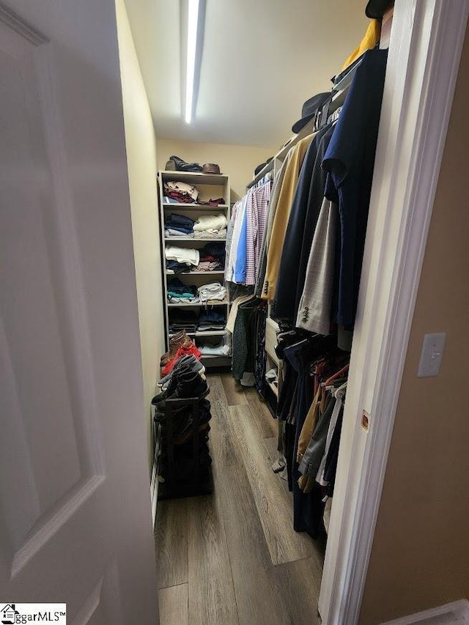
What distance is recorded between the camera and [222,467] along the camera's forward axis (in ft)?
5.34

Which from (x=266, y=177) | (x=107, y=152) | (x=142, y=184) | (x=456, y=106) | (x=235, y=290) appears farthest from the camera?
(x=235, y=290)

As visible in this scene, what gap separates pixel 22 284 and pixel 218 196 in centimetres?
280

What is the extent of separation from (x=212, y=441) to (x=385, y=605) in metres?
1.20

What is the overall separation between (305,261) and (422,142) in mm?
453

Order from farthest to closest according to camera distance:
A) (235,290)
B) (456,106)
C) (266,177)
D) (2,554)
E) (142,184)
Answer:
(235,290), (266,177), (142,184), (456,106), (2,554)

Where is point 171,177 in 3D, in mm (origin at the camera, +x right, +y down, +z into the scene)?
(-639, -1360, 2490)

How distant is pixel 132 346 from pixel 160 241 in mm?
2157

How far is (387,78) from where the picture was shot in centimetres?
60

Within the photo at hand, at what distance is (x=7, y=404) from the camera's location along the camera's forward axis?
1.05ft

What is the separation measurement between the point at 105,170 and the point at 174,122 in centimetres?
228

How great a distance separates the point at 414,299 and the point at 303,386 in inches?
25.0

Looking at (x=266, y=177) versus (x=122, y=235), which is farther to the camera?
(x=266, y=177)

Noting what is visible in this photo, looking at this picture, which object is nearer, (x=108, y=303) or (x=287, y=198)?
(x=108, y=303)

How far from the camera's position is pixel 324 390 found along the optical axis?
3.25 feet

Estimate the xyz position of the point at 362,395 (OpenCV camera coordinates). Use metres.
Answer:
(0.37, 0.24, 0.71)

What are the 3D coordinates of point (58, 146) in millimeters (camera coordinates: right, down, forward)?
(-255, -241, 359)

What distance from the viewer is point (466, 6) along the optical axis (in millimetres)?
481

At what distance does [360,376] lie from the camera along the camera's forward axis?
0.71m

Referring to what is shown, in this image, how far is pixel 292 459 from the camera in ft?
4.51

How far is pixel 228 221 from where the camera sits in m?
2.55

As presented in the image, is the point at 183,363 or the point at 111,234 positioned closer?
the point at 111,234

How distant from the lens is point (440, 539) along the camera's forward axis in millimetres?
865
